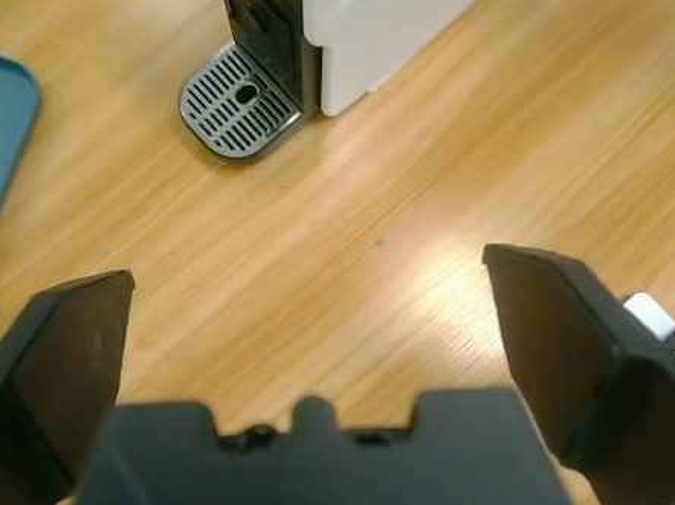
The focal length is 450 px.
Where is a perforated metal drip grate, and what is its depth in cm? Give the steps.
Pixel: (232, 104)
Endpoints: (199, 71), (269, 145)
Apparent span = sqrt((269 - 199)^2 + (145 - 71)^2) = 102 px
Real span: about 8.4 cm
Distance from the camera = focal length * real span / apparent span = 450 * 8.4 / 102 = 37.1 cm
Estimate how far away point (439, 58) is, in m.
0.39
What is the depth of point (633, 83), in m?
0.39
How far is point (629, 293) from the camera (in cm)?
36.8
